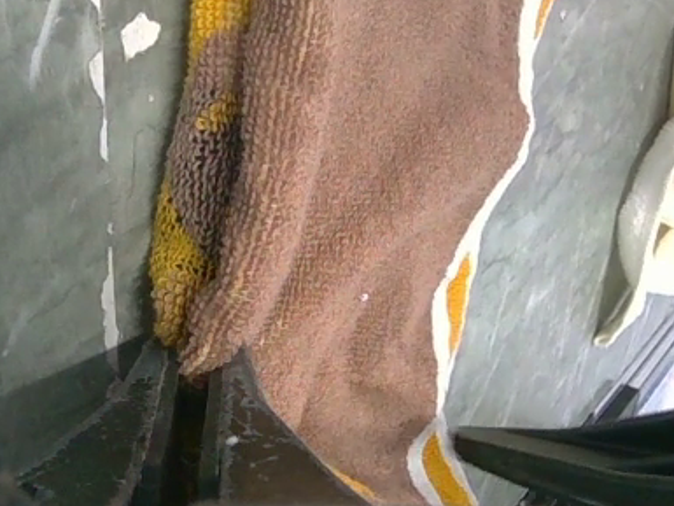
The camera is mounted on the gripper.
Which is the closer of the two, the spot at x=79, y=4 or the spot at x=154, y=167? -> The spot at x=79, y=4.
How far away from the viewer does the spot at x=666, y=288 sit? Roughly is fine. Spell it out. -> Forty-eight centimetres.
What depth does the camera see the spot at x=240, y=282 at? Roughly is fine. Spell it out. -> Fourteen centimetres.
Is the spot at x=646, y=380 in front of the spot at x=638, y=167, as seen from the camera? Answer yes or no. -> No.
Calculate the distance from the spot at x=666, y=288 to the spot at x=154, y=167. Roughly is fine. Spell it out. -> Forty-two centimetres.
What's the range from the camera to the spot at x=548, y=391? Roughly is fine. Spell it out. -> Forty-one centimetres.
